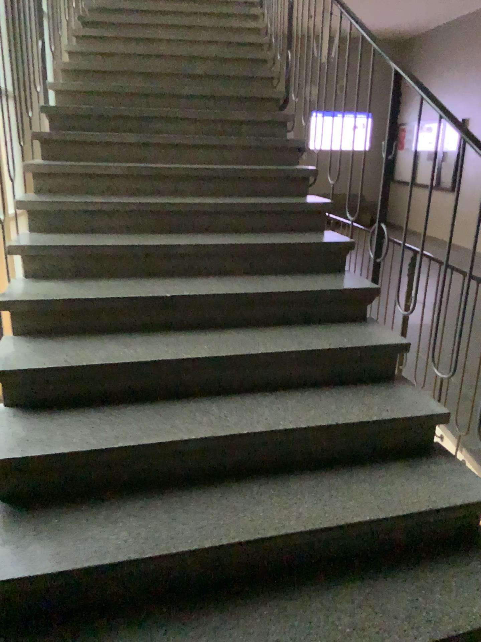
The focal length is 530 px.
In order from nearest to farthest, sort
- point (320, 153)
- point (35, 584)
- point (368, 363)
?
point (35, 584)
point (368, 363)
point (320, 153)

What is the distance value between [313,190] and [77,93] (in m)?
1.76

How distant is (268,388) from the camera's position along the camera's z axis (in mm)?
2080

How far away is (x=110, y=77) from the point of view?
147 inches

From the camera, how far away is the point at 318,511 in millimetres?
1598

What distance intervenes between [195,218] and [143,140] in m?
0.79

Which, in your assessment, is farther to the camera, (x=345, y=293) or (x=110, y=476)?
(x=345, y=293)

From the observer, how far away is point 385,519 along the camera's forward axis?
5.32 ft

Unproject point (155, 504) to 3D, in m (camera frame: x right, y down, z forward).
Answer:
(-0.26, 0.58, 1.62)

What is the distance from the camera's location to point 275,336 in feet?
7.04

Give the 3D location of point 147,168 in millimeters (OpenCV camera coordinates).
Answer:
(-521, -828, 3006)

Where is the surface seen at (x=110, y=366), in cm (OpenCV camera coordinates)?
(-47, 19, 194)

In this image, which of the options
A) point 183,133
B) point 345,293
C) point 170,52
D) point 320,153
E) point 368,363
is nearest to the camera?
point 368,363

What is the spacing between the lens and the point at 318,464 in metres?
1.86

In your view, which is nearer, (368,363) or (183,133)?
(368,363)

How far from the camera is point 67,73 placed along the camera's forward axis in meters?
3.73

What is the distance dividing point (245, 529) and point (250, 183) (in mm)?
2036

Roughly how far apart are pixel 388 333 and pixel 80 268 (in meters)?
1.39

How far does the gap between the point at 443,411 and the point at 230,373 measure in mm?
800

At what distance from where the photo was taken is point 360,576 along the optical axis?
1571 mm

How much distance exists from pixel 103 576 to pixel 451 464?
1.23 meters

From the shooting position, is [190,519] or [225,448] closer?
[190,519]

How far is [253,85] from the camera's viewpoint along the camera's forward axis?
381 centimetres
